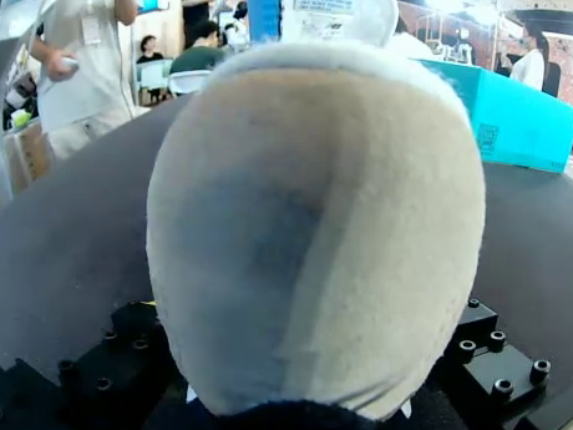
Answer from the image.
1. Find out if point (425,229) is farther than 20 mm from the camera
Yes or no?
Yes.
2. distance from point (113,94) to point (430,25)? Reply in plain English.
A straight line from point (113,94) to point (430,25) would be 5104 mm long.
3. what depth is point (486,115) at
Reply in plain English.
From where the picture was taken, point (486,115) is about 274 mm away.
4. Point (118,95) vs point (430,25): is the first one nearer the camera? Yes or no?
Yes.
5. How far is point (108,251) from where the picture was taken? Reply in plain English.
The camera sees point (108,251) at a depth of 164 mm.
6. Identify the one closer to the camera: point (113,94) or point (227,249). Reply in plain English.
Measured from the camera, the closer of point (113,94) and point (227,249) is point (227,249).
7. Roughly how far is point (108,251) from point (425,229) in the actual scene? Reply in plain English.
Point (425,229) lies at a distance from point (108,251) of about 202 mm.
